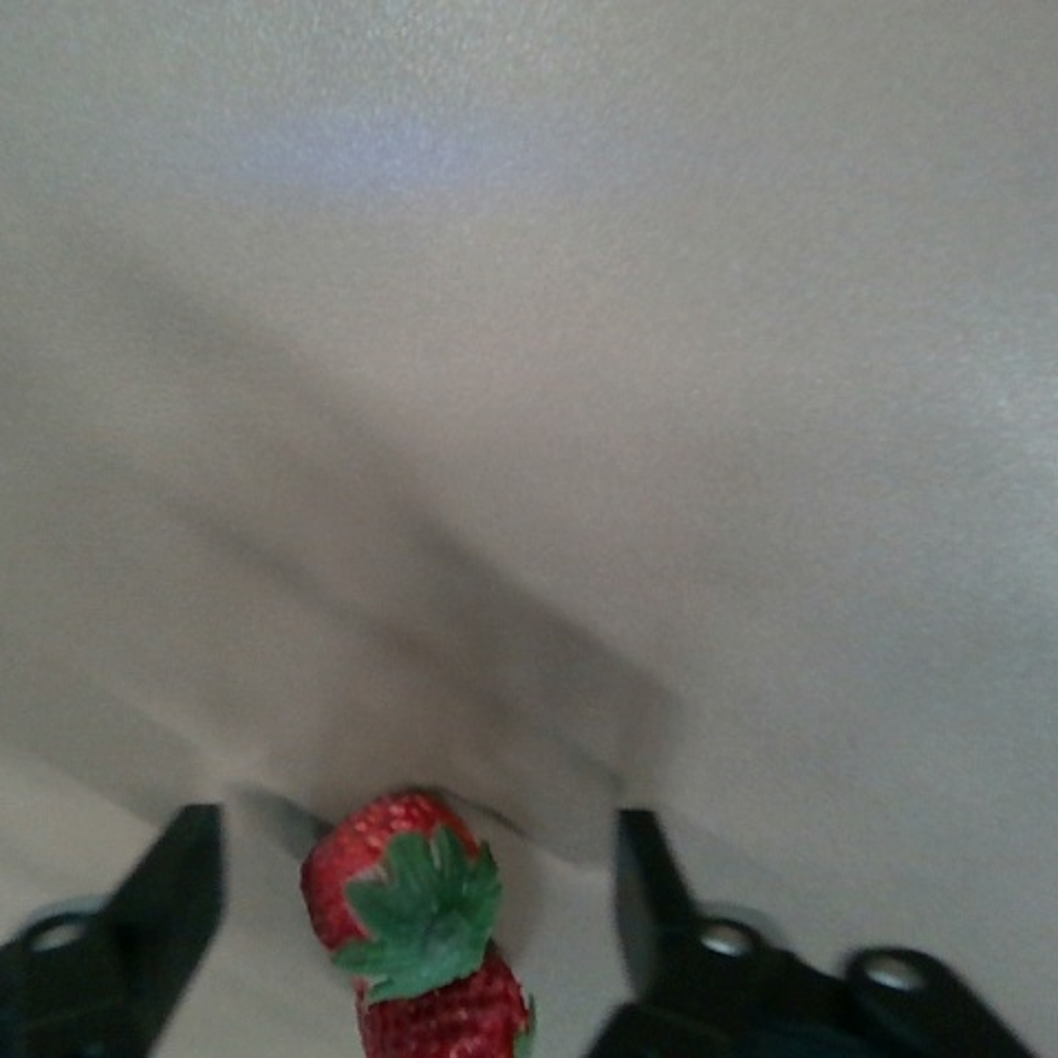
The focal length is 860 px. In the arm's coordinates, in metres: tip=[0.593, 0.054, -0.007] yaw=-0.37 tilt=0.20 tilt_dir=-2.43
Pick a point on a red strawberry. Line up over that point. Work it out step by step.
Red strawberry: pixel (479, 1015)
Where the gripper would land: (425, 842)
Offset right in the image ≈ 0.012 m
Offset up in the image ≈ -0.017 m
Image right, in the arm's axes = (cos(yaw), sin(yaw)) = (cos(-0.37), sin(-0.37)) = (0.932, -0.362)
Image up, in the arm's axes = (-sin(yaw), cos(yaw)) = (0.362, 0.932)
Move = offset right * image right + offset up * image up = 0.012 * (0.932, -0.362) + (-0.017) * (0.362, 0.932) = (0.005, -0.020) m
Goal = tip + move = (0.593, 0.054) + (0.005, -0.020) = (0.598, 0.034) m
Length of the move = sqrt(0.005^2 + (-0.020)^2) = 0.021 m
Lined up before the move (within 0.02 m)? 0.021 >= 0.02, so no
